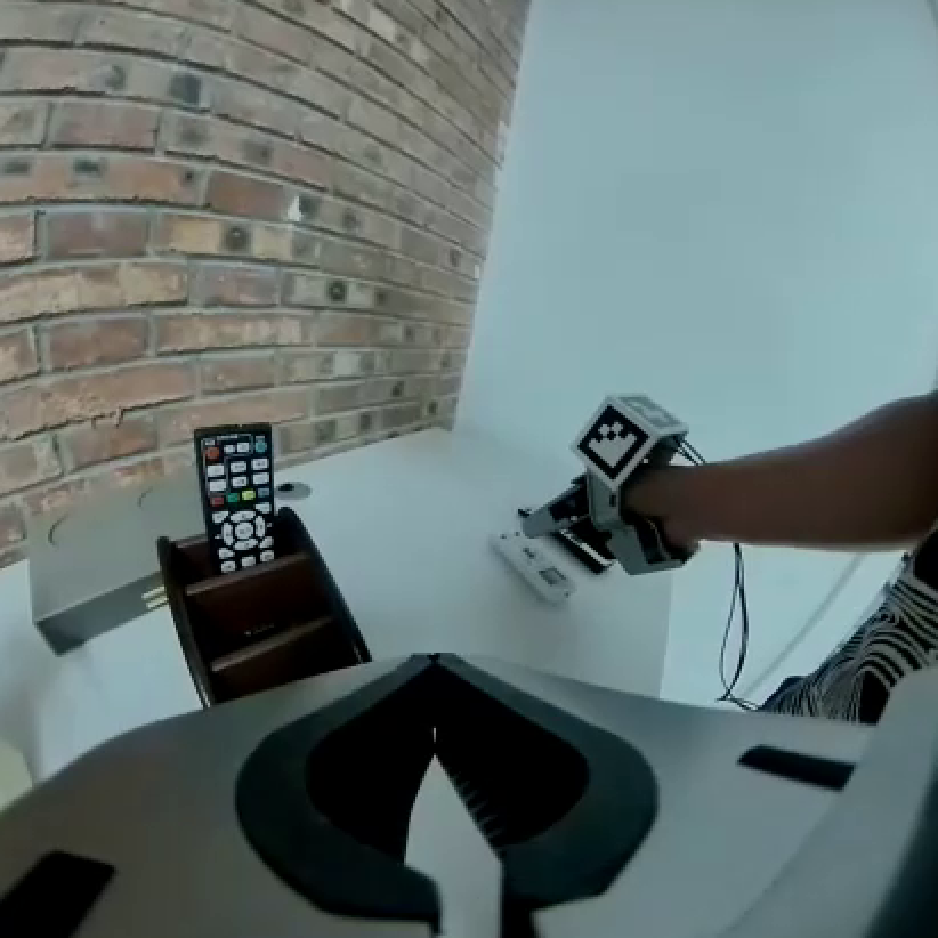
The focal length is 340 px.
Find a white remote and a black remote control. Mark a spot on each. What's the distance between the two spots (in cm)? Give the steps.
White remote: pixel (521, 553), depth ≈ 43.8 cm
Black remote control: pixel (233, 455), depth ≈ 20.0 cm
Gap across the image ≈ 26.6 cm
Depth gap = 43.8 - 20.0 = 23.8 cm
Total distance = √(gap across the image² + depth gap²) = √(26.6² + 23.8²) = 35.7 cm
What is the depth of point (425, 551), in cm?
44.2
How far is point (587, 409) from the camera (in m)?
0.74
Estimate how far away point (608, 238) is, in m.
0.59
